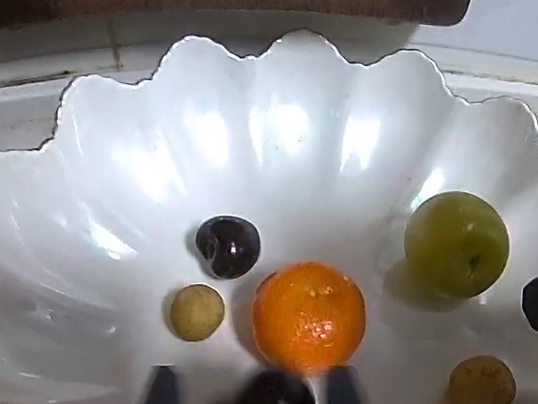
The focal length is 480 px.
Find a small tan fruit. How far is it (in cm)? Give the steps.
Pixel: (195, 312)
Edges: (165, 323), (224, 303)
Span in the image = sqrt((224 - 165)**2 + (323 - 303)**2) = 62 px
Physical span ~ 2.5 cm
Distance = focal length * physical span / span in the image = 480 * 2.5 / 62 = 19.4 cm
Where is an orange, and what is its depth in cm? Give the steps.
Pixel: (310, 316)
Edges: (250, 318), (365, 318)
Span in the image = 365 - 250 = 115 px
Physical span ~ 4.4 cm
Distance = focal length * physical span / span in the image = 480 * 4.4 / 115 = 18.4 cm
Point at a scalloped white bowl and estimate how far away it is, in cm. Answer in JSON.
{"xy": [312, 91], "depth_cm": 25.0}
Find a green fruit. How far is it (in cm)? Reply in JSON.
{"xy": [456, 255], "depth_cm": 18.8}
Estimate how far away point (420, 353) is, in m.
0.199
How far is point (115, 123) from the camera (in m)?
0.216
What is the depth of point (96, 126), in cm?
21.0
